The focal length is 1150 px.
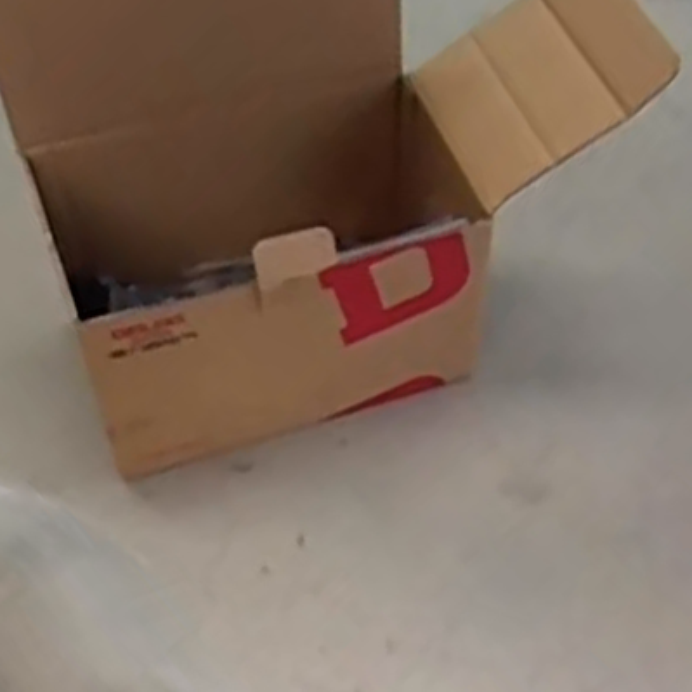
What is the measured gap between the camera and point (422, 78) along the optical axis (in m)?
0.848

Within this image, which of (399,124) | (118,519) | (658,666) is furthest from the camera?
(399,124)

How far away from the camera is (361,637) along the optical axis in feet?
2.441

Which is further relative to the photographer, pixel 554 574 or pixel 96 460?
pixel 96 460

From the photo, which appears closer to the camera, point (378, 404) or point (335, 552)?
point (335, 552)

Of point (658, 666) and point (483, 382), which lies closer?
point (658, 666)

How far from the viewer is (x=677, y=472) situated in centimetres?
80.5

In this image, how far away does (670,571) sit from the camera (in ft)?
2.511

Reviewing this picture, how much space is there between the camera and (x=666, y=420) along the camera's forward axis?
0.848m

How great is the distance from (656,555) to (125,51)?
0.492m

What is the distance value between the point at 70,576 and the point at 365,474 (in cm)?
64.9

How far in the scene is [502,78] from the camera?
81.9 centimetres

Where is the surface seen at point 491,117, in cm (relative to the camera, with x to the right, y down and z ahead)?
(10.1, -15.8, 80.9)

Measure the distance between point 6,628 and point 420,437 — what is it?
2.256ft

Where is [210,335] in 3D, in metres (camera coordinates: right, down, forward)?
(-0.085, -0.006, 0.745)

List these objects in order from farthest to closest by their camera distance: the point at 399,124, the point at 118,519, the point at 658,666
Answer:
the point at 399,124 → the point at 118,519 → the point at 658,666

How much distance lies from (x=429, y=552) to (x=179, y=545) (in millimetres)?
170

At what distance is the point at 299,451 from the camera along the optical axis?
0.851m

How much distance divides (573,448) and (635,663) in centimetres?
18.0

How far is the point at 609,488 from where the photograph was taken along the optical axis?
0.812m

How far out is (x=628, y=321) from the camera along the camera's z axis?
956 mm

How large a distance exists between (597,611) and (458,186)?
1.003 ft

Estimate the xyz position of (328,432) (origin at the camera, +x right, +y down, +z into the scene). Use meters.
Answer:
(-0.013, 0.065, 0.861)
